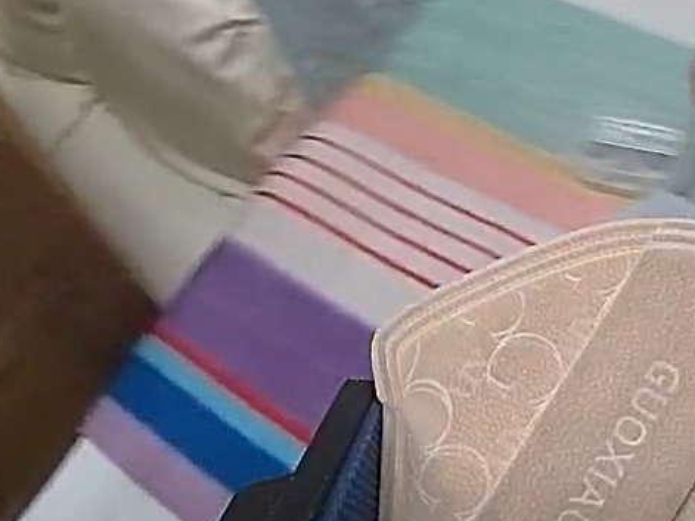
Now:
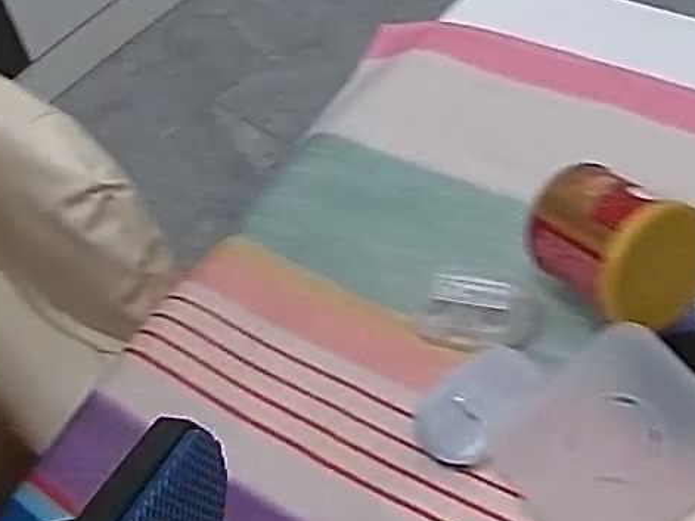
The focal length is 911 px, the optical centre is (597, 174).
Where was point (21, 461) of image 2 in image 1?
[142, 312]
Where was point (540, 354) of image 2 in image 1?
out of view
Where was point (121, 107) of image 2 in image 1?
out of view
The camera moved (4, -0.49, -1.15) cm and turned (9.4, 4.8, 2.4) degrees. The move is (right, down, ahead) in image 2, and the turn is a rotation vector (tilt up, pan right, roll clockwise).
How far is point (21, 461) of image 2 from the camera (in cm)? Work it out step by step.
Match in image 1: (142, 312)
Lens distortion: too large to triangulate
Depth: about 36.0 cm
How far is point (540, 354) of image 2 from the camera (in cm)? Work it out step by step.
Match in image 1: out of view, so can't triangulate
Depth: about 39.2 cm
